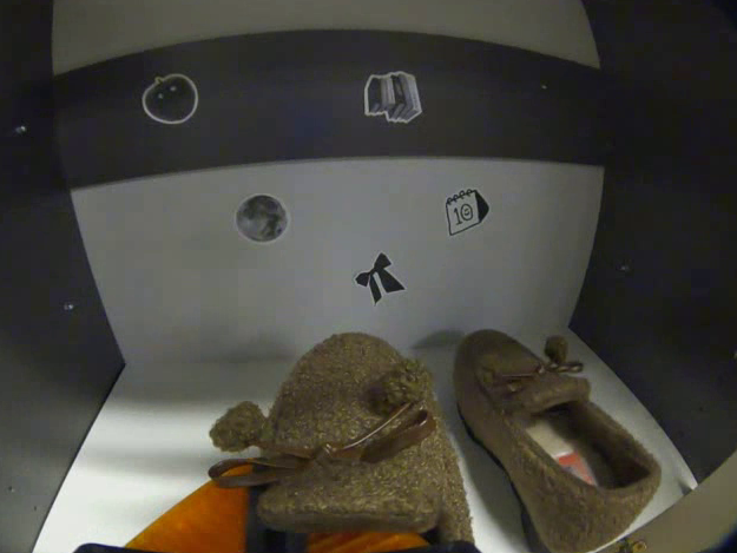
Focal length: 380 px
<question>Could you estimate how far the white shelf at (146, 455) is from the camera?</question>
<answer>about 21.8 centimetres</answer>
<question>Could you estimate how far pixel (511, 400) is from the camera?</question>
<answer>about 20.7 centimetres</answer>
<question>Could you estimate how far pixel (402, 218) is from the camera?</question>
<answer>about 30.6 centimetres</answer>
<question>Could you estimate how far pixel (545, 215) is from the camera?</question>
<answer>about 33.8 centimetres</answer>
